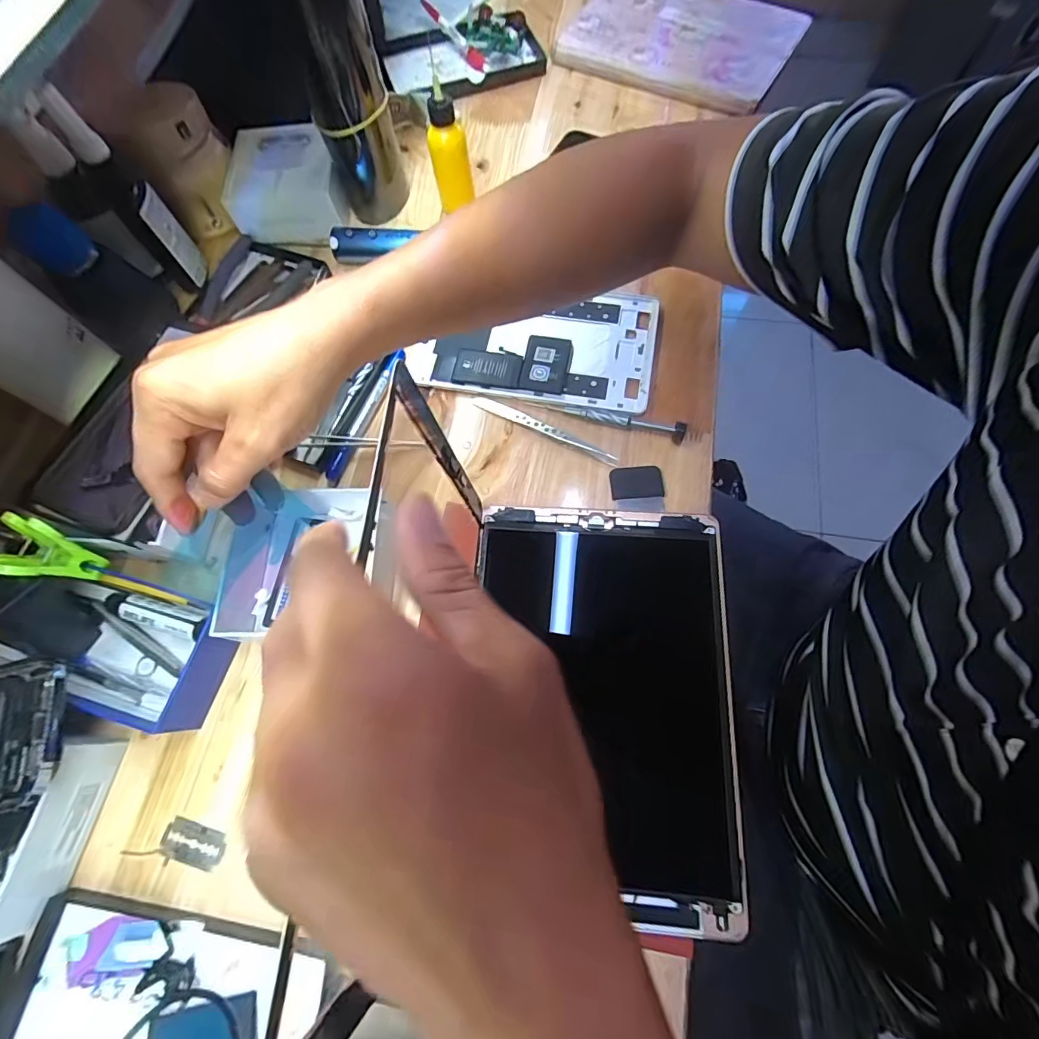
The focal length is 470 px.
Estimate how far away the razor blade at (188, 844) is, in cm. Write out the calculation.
Edges: (163, 834), (224, 854)
Physical span parallel to the image plane ≈ 4.2 cm
Apparent span = √((224 - 163)² + (854 - 834)²) = 64 px
Distance = focal length · physical span / apparent span = 470 · 4.2 / 64 = 30.8 cm
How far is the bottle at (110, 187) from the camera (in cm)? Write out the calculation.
Edges: (21, 108), (199, 292)
Physical span parallel to the image plane ≈ 21.4 cm
Apparent span = √((199 - 21)² + (292 - 108)²) = 256 px
Distance = focal length · physical span / apparent span = 470 · 21.4 / 256 = 39.3 cm
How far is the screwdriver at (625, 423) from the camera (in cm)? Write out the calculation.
Edges: (546, 406), (682, 442)
Physical span parallel to the image plane ≈ 11.3 cm
Apparent span = √((682 - 546)² + (442 - 406)²) = 141 px
Distance = focal length · physical span / apparent span = 470 · 11.3 / 141 = 37.7 cm
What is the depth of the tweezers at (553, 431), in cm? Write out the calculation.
Edges: (473, 398), (619, 462)
Physical span parallel to the image plane ≈ 12.9 cm
Apparent span = √((619 - 473)² + (462 - 398)²) = 159 px
Distance = focal length · physical span / apparent span = 470 · 12.9 / 159 = 38.1 cm
